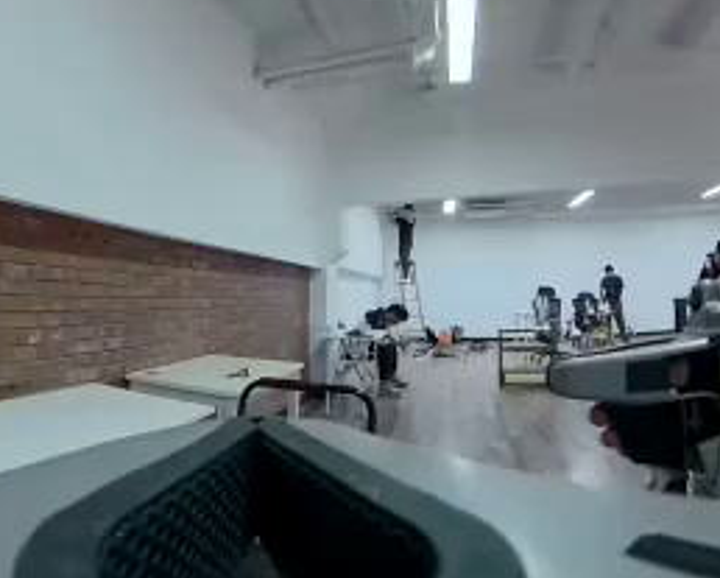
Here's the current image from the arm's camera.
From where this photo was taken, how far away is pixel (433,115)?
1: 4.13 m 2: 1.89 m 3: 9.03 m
1: 4.13 m
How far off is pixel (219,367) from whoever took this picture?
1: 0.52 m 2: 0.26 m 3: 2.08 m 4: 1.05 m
3: 2.08 m
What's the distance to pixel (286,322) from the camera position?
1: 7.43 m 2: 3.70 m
2: 3.70 m
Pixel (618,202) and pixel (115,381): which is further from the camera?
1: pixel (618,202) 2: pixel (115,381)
1: pixel (618,202)
